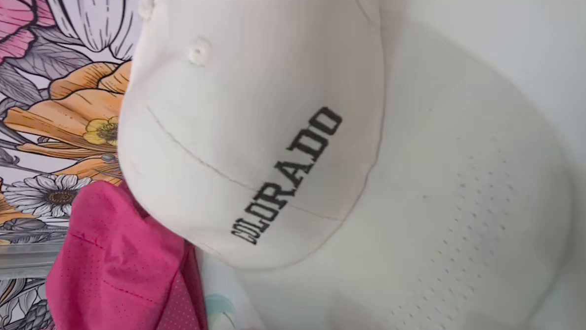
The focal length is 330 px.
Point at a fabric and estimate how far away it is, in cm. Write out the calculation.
Pixel: (125, 288)
Opposite edges: (46, 283), (199, 280)
Size in the image = sqrt((199 - 46)^2 + (283 - 280)^2) = 153 px
True size ≈ 12.1 cm
Distance = focal length * true size / size in the image = 330 * 12.1 / 153 = 26.1 cm
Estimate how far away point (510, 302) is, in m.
0.120
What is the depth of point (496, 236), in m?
0.124
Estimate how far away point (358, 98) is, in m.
0.148
